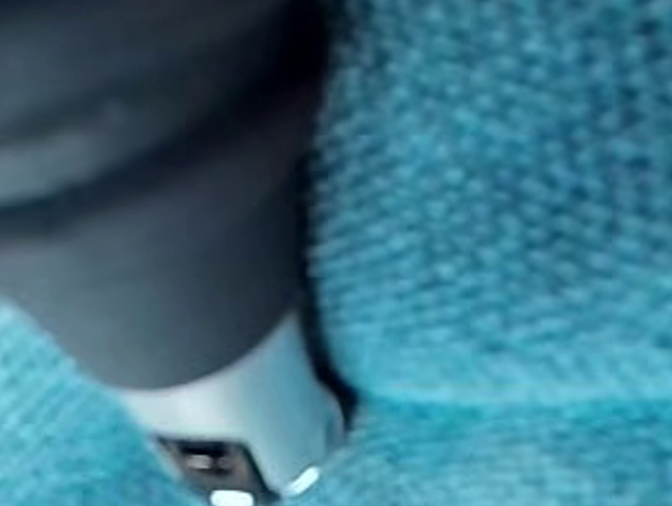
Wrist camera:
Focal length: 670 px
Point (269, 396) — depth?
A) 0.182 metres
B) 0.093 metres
B
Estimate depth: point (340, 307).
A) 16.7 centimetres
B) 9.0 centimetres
B
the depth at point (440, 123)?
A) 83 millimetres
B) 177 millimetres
A
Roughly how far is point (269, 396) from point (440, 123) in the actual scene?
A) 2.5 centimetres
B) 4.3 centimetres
B
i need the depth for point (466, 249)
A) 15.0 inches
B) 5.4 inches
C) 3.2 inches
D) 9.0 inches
C
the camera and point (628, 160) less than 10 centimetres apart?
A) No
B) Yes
B
